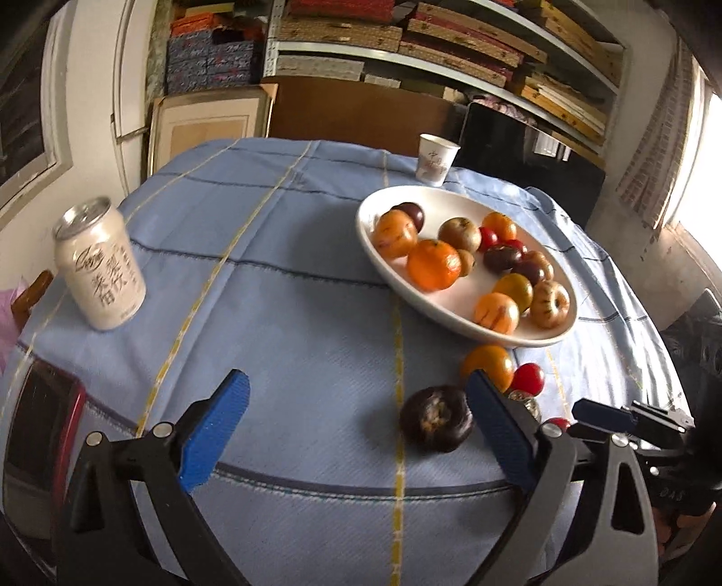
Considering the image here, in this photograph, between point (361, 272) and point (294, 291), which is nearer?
point (294, 291)

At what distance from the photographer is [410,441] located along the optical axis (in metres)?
0.151

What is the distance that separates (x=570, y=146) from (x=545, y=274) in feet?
4.787

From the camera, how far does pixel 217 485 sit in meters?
0.111

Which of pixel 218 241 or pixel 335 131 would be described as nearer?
pixel 218 241

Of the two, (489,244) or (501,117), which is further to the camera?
(501,117)

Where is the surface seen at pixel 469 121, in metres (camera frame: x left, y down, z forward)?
(-0.499, -0.781, 0.978)

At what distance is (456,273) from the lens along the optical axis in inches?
8.78

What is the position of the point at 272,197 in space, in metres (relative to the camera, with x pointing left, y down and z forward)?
(0.109, -0.128, 0.329)

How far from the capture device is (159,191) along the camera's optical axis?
0.295 meters

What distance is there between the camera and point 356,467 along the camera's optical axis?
13.6 centimetres

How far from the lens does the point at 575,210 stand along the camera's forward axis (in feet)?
3.895

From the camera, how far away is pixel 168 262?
219mm

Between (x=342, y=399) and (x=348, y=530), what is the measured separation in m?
0.083

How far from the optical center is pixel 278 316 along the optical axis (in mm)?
202

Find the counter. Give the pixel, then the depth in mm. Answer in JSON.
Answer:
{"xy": [289, 253], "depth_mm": 256}

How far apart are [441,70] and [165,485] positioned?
1455mm

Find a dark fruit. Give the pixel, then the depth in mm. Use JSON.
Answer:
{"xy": [436, 424], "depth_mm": 144}

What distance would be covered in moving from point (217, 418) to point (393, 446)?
108 mm
